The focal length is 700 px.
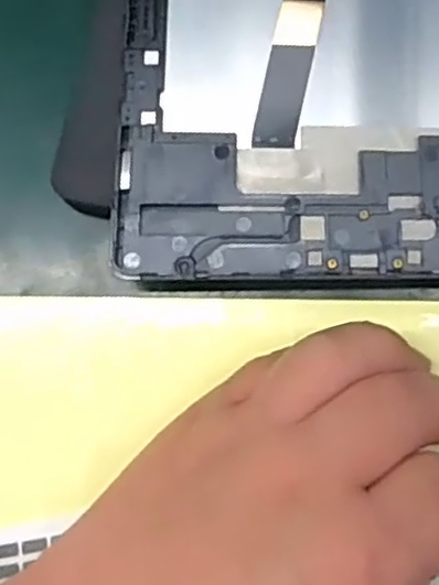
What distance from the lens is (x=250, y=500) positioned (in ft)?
0.607

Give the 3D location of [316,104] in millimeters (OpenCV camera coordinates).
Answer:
(31, -61, 220)

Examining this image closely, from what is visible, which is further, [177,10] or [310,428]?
[177,10]

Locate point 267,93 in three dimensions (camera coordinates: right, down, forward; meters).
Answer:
(0.015, -0.064, 0.220)

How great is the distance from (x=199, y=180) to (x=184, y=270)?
0.028 meters

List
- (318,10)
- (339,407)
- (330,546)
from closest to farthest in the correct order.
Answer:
(330,546) → (339,407) → (318,10)

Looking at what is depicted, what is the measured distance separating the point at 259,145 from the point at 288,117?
0.53 inches

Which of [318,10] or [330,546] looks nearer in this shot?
[330,546]

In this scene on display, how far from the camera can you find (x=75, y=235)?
0.804 ft

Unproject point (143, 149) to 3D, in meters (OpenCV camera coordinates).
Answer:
(-0.023, -0.045, 0.218)

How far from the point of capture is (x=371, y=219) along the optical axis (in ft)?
0.702

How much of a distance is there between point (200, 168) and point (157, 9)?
0.056m

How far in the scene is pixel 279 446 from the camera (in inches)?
7.54

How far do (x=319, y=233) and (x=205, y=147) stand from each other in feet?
0.145

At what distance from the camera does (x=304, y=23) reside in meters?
0.216

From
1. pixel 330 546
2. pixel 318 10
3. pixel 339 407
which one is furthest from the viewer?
pixel 318 10

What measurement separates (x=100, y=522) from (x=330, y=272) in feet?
0.297

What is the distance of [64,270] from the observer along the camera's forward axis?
24.4 centimetres

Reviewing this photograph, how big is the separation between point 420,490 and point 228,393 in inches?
2.39

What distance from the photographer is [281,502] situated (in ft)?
0.598

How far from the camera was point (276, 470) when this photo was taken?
0.616 feet

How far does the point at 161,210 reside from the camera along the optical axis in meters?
0.217
